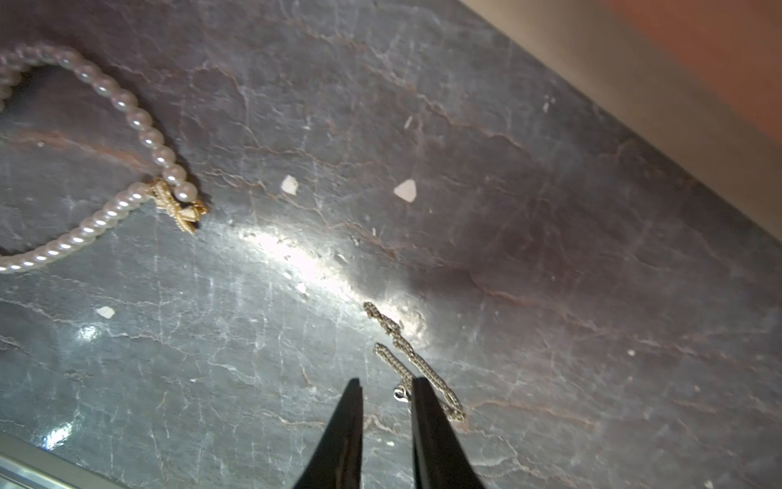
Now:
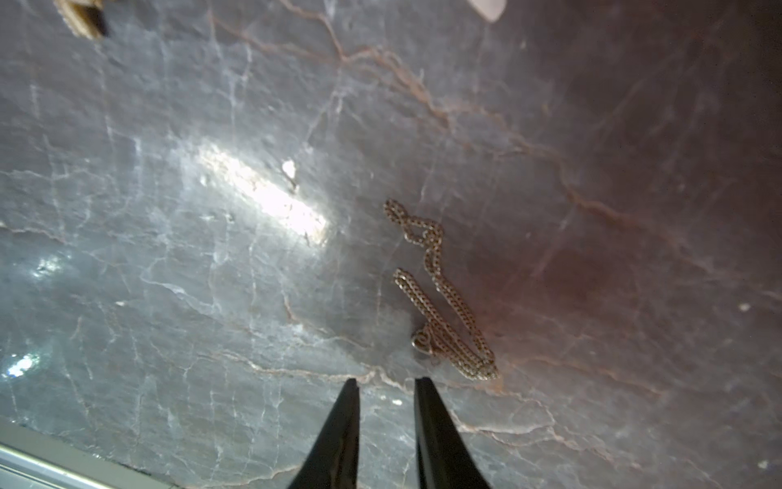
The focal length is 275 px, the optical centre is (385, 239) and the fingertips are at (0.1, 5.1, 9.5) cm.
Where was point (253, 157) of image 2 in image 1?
[279, 282]
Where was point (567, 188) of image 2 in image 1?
[478, 284]
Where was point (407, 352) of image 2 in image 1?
[392, 403]
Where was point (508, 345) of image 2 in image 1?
[465, 393]
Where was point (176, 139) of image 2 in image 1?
[234, 276]
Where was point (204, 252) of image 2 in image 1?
[249, 342]
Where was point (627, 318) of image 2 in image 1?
[547, 367]
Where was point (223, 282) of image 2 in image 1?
[261, 361]
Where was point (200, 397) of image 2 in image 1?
[244, 448]
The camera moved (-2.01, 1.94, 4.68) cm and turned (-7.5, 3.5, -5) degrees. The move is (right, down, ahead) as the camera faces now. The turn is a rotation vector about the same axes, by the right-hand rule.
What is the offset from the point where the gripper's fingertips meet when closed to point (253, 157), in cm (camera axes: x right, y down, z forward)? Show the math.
In image 1: (279, 282)
Lens distortion: small, but non-square pixels can throw off triangulation
Depth by eye: about 7.8 cm
Right of the camera = (x - centre x) * depth / focal length = (253 - 385) * 7.8 / 275 = -3.7 cm
Down from the camera = (y - centre y) * depth / focal length = (157 - 239) * 7.8 / 275 = -2.3 cm
Offset = (right, down, depth) - fingertips = (-3.7, -2.3, 7.8) - (0.1, 5.1, 9.5) = (-3.8, -7.4, -1.7) cm
Between the fingers? no
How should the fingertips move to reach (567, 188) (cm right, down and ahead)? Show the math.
In image 1: (478, 284)
Lens distortion: small
With the camera's turn undone = (478, 284) rotated by (7.5, -3.5, 5) degrees = (456, 254)
Shift in x = 456 - 567 = -111 px
Pixels from centre = 456 - 385 = 71 px
Depth = (focal length * move right - pixels from centre * move ahead) / shift = (275 * (-2.01) - 71 * 4.68) / (-111) = (-552.75 - 332.28) / (-111) = -885.03 / (-111) = 8.0 cm
Right of the camera = (x - centre x) * depth / focal length = (567 - 385) * 8.0 / 275 = 5.3 cm
Down from the camera = (y - centre y) * depth / focal length = (188 - 239) * 8.0 / 275 = -1.5 cm
Offset = (right, down, depth) - fingertips = (5.3, -1.5, 8.0) - (0.1, 5.1, 9.5) = (5.2, -6.6, -1.5) cm
Between the fingers? no
